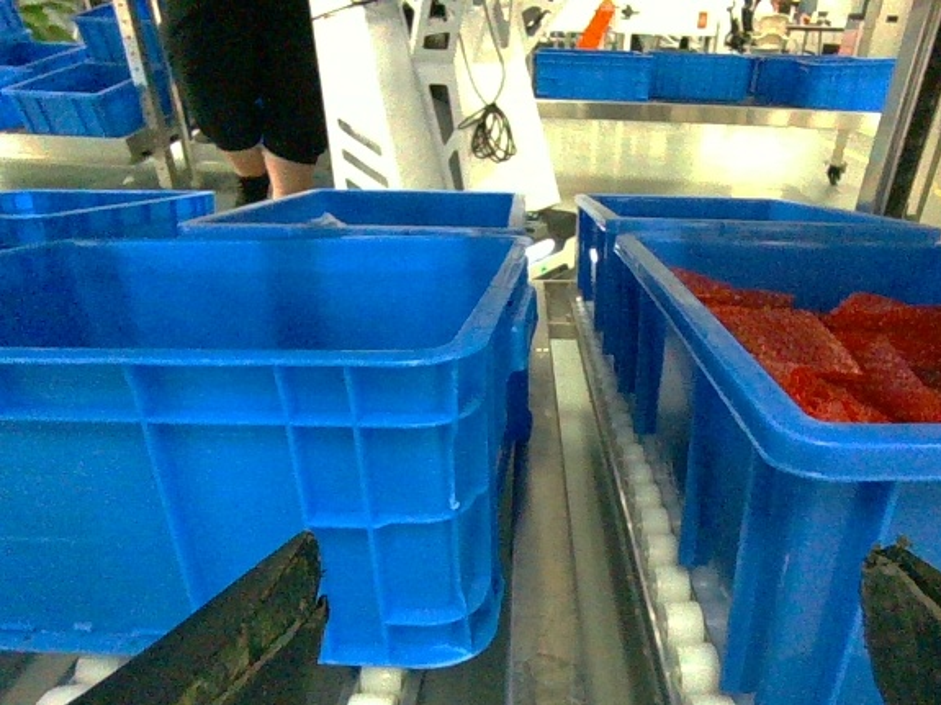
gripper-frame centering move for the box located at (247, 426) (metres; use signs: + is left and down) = (+0.130, +0.073)
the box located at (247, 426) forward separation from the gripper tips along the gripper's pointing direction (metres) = 0.151
